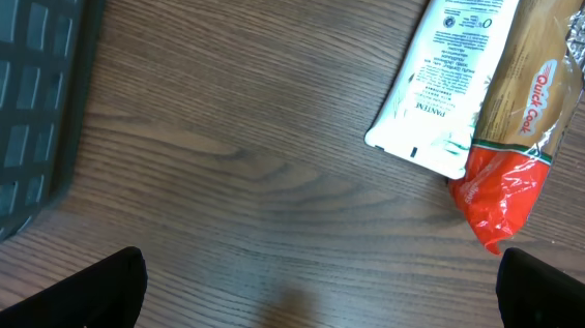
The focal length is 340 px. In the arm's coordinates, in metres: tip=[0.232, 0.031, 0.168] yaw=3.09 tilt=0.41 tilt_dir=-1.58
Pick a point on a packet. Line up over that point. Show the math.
Packet: pixel (544, 76)
Spot straight below the gripper: (319, 180)
Gap right in the picture ≈ 0.140 m
Gap up in the picture ≈ 0.076 m
Picture right, in the arm's axes = (cos(yaw), sin(yaw)) = (cos(3.09), sin(3.09)) = (-0.999, 0.052)
Picture up, in the arm's axes = (-sin(yaw), cos(yaw)) = (-0.052, -0.999)
Move = gap right · picture right + gap up · picture up = 0.140 · (-0.999, 0.052) + 0.076 · (-0.052, -0.999) = (-0.144, -0.069) m
Target = tip + move = (0.232, 0.031) + (-0.144, -0.069) = (0.088, -0.038) m
Length of the move = √((-0.144)² + (-0.069)²) = 0.160 m
Lined up before moving (within 0.02 m)? 0.160 ≥ 0.02, so no
